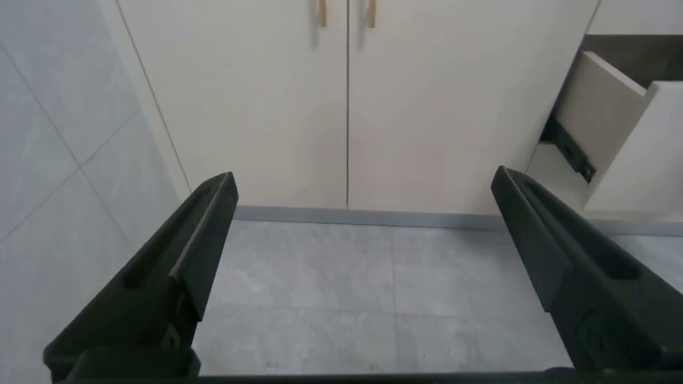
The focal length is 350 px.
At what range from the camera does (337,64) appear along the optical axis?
25.55 inches

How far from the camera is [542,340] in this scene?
770mm

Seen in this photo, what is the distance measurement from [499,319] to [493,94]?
20.11 inches

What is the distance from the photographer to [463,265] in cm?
92.6

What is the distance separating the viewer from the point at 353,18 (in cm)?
58.9

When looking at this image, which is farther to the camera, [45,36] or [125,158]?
[125,158]

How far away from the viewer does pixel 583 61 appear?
1.999 feet

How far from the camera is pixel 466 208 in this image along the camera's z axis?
0.902m

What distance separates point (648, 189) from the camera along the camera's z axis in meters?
0.568

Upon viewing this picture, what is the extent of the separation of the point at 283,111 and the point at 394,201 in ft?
1.193

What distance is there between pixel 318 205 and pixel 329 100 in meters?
0.309

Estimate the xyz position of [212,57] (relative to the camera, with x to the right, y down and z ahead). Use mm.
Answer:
(-236, -260, 650)

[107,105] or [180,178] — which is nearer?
[107,105]

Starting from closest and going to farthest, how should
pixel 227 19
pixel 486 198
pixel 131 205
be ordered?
pixel 227 19, pixel 131 205, pixel 486 198

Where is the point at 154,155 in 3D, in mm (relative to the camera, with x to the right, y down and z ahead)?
(-419, -92, 787)

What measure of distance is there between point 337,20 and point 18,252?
1.941 ft

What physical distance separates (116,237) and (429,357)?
0.688 metres

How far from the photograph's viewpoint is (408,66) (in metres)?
0.642

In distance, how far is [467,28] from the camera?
0.588 metres

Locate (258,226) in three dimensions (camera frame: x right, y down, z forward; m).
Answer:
(-0.242, 0.093, 1.052)

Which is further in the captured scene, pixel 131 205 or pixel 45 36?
pixel 131 205

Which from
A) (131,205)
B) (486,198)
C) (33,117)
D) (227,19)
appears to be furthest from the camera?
(486,198)

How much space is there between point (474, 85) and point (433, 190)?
0.282 m
